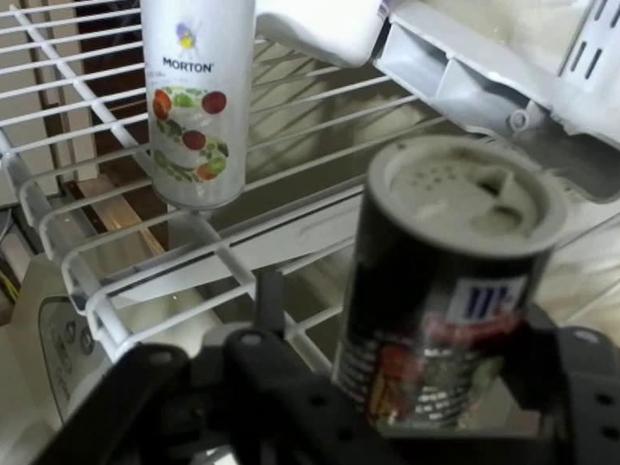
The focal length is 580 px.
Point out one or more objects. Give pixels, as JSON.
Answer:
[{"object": "wire table", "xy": [25, 188]}]

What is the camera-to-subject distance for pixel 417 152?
0.435ft

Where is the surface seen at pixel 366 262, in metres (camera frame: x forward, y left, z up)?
(0.128, -0.012, -0.007)

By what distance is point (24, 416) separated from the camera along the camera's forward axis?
482 millimetres

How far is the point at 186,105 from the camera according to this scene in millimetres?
212

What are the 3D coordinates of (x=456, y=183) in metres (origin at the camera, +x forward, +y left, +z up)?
(0.127, -0.031, 0.010)

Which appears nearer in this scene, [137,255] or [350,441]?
[350,441]

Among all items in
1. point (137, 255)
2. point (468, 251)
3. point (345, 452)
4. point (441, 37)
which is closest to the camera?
point (345, 452)

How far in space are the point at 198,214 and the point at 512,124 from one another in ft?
0.57

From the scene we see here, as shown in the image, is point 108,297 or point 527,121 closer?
point 108,297

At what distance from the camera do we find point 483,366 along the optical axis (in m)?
0.13

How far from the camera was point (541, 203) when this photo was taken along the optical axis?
12.2 centimetres

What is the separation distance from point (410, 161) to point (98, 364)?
357mm

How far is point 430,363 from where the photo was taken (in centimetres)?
12.9

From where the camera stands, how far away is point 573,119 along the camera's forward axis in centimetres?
28.0

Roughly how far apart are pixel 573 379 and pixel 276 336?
0.189 feet

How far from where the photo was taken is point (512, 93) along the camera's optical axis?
31.9 cm

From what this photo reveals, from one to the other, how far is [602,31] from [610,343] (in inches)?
11.39
